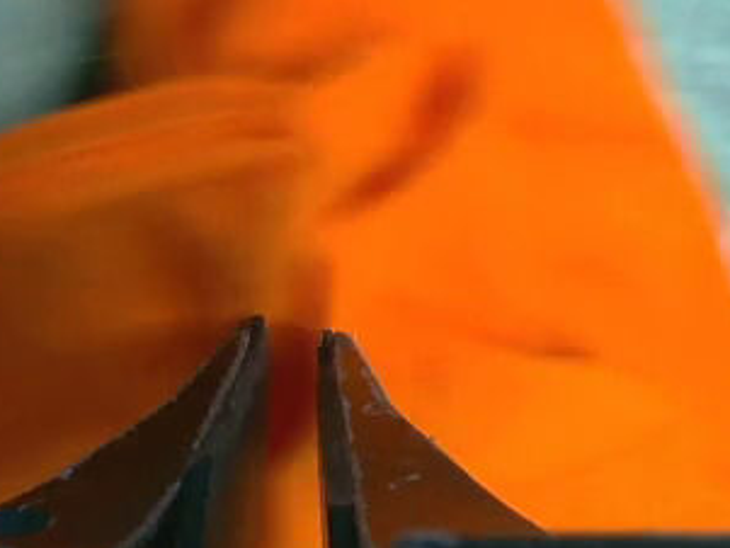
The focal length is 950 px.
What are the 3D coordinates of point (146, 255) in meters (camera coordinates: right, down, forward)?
(-0.032, -0.003, 0.137)

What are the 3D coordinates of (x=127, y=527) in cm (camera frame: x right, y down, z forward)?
(-1.9, 2.0, 7.4)

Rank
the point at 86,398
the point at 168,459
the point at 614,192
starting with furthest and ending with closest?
1. the point at 614,192
2. the point at 86,398
3. the point at 168,459

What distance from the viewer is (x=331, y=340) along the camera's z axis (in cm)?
13.9

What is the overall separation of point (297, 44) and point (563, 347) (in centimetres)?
11.4

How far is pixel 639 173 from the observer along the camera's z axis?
244 millimetres

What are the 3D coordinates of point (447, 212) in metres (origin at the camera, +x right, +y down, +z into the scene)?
(0.017, -0.013, 0.198)

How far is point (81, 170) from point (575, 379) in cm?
15.2

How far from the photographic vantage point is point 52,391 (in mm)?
131

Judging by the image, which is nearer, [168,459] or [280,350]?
[168,459]

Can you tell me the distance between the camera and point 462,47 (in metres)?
0.192

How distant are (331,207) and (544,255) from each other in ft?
0.229

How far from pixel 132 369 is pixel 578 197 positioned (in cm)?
12.8

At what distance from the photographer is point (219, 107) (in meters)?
0.147

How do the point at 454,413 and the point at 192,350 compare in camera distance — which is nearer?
the point at 192,350

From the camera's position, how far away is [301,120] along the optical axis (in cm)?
16.1

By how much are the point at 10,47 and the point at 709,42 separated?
209 mm

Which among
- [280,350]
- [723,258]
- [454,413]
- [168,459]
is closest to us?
[168,459]

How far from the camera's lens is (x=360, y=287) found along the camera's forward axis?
0.186 metres

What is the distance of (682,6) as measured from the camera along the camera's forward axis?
10.25 inches

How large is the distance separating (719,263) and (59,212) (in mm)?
211

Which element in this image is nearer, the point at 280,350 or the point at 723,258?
the point at 280,350

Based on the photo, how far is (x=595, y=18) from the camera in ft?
0.715
